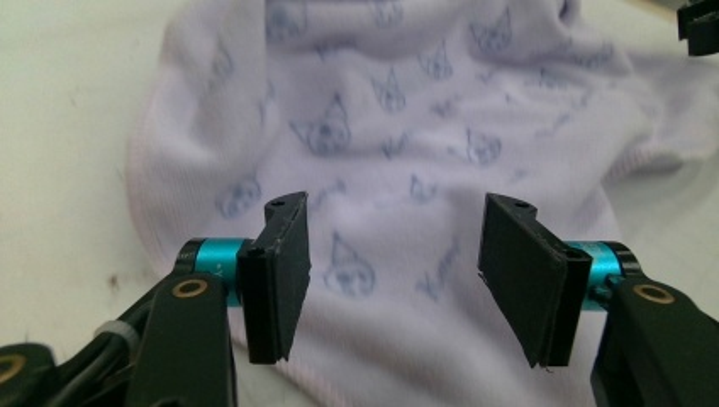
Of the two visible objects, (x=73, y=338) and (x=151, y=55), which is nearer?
(x=73, y=338)

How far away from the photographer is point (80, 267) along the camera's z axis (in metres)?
0.132

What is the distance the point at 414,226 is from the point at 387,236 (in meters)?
0.014

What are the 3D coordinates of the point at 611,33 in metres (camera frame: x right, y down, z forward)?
(0.224, -0.152, 0.325)

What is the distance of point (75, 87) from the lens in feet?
0.629

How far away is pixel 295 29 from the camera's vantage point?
18.9 cm

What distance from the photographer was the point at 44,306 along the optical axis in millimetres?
122

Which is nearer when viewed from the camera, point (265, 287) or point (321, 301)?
point (265, 287)

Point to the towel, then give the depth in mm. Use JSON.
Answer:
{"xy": [399, 153], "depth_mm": 183}

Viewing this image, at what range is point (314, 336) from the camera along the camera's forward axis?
10.2 cm

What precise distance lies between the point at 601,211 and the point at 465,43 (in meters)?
0.126

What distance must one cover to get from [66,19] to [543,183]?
0.980 ft

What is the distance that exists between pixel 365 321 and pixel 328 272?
0.027m

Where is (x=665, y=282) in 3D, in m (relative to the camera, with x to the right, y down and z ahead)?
(0.133, 0.034, 0.159)

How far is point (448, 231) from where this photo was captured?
0.152m

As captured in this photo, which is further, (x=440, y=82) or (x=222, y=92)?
(x=440, y=82)

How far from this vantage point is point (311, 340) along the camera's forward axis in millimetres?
102

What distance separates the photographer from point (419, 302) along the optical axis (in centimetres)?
12.2
